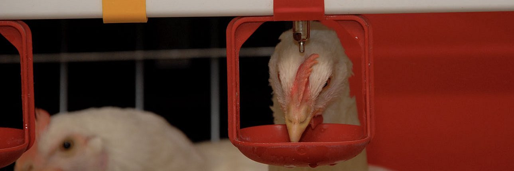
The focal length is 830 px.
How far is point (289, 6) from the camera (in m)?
0.424
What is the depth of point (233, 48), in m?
0.431
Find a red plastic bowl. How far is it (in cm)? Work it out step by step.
Location: (305, 149)
Opposite edges: (236, 145), (368, 142)
Apparent size = sqrt((368 - 236)^2 + (145 - 142)^2) = 132 px
Physical size ≈ 6.8 cm
Depth = focal length * physical size / apparent size = 830 * 6.8 / 132 = 42.8 cm
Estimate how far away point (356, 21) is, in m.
0.436
